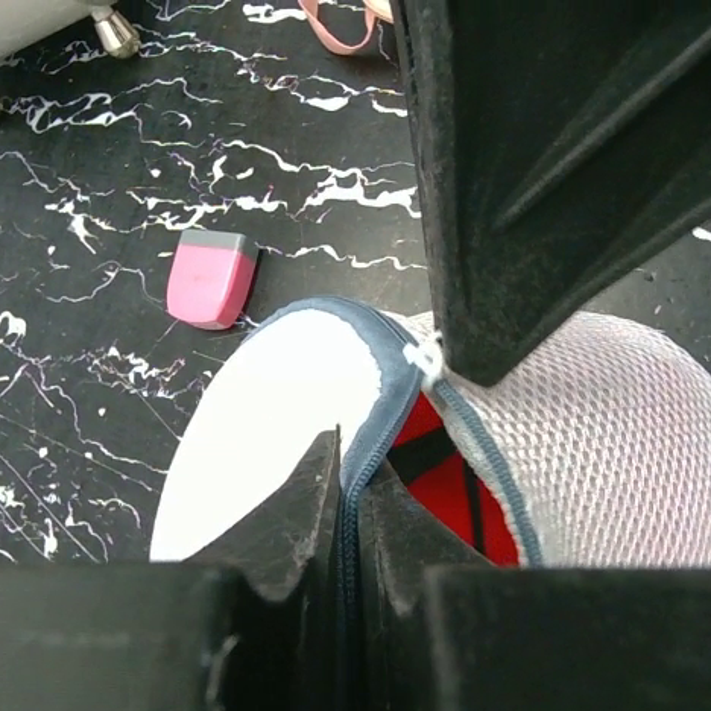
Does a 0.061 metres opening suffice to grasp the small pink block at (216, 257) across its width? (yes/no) yes
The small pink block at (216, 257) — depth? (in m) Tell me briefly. The camera is 0.359 metres from the small pink block at (216, 257).
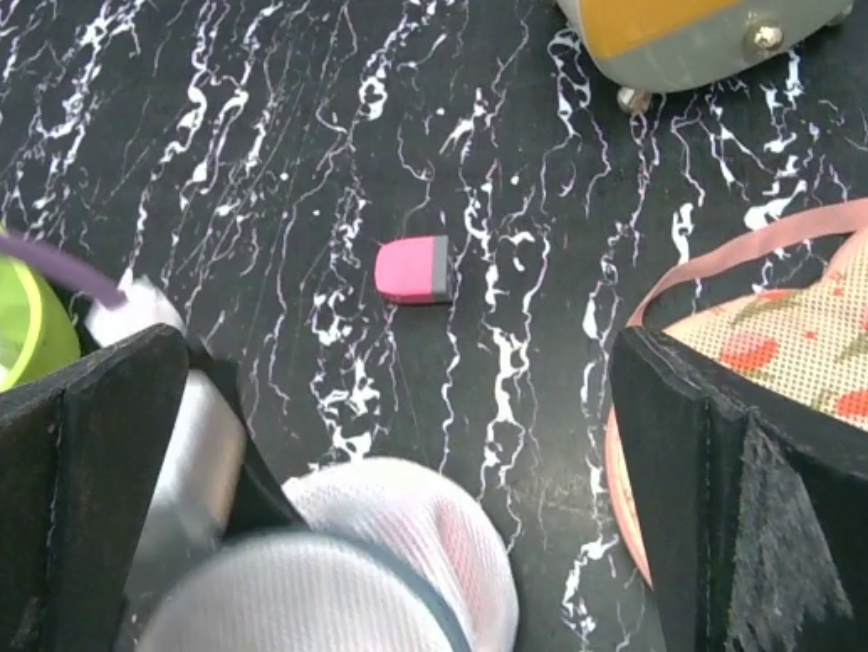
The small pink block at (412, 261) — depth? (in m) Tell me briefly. The camera is 0.502 metres from the small pink block at (412, 261).
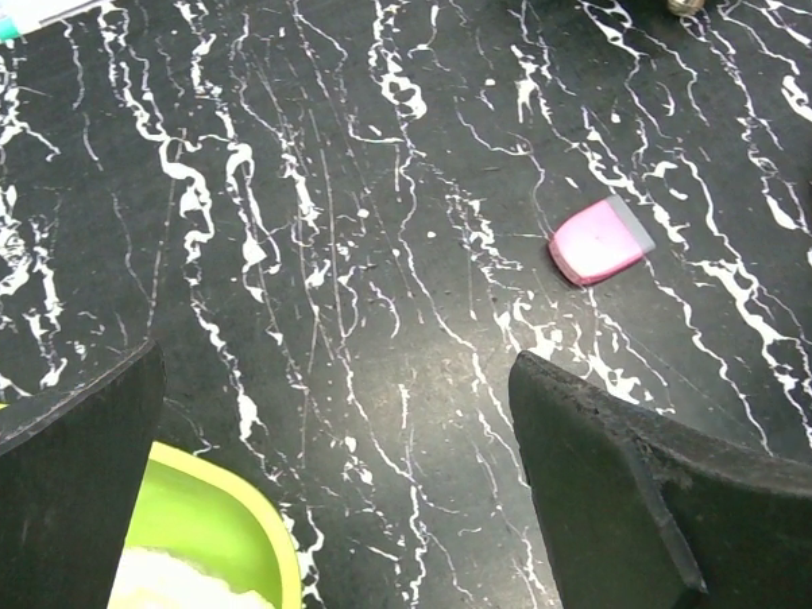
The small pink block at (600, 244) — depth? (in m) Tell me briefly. The camera is 0.358 metres from the small pink block at (600, 244).
